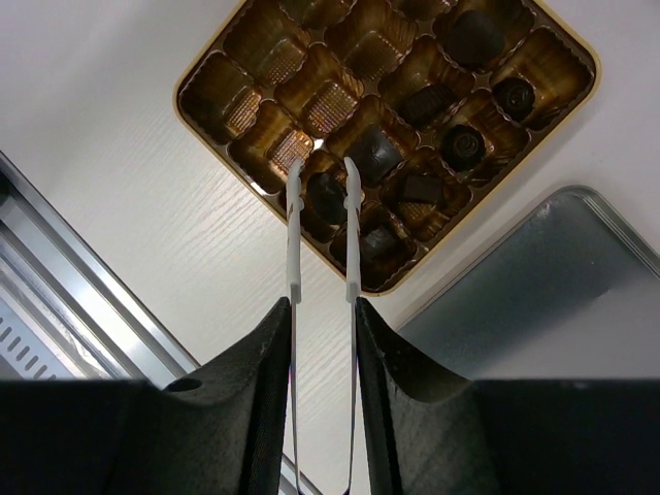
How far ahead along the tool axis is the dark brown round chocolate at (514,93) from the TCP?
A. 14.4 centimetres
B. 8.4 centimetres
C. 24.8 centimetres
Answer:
A. 14.4 centimetres
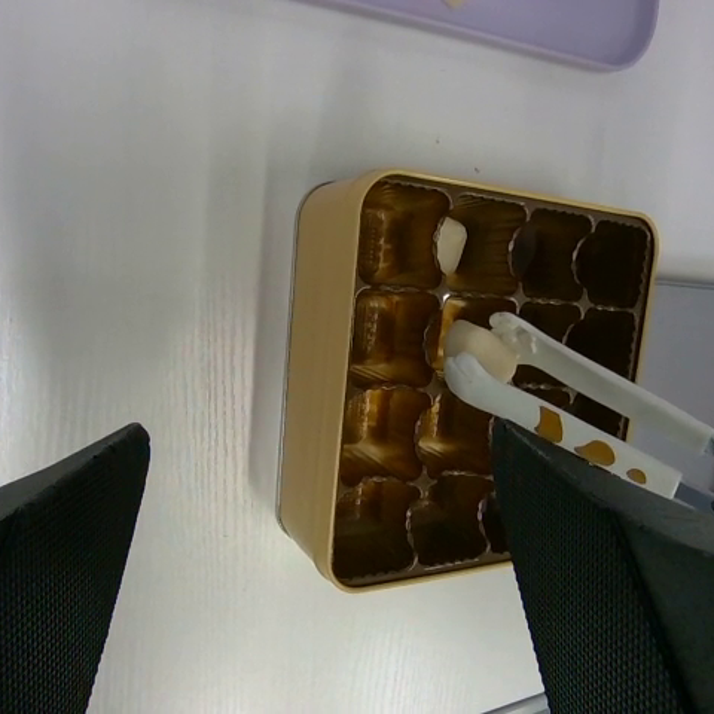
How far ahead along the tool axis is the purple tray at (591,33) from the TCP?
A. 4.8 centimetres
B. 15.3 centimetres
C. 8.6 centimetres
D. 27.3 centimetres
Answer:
D. 27.3 centimetres
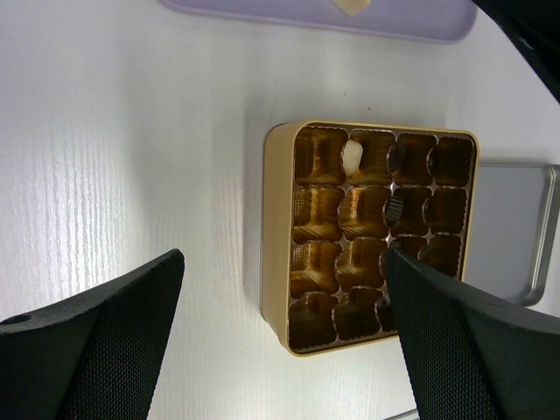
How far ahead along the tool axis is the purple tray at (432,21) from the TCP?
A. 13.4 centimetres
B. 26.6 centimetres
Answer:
B. 26.6 centimetres
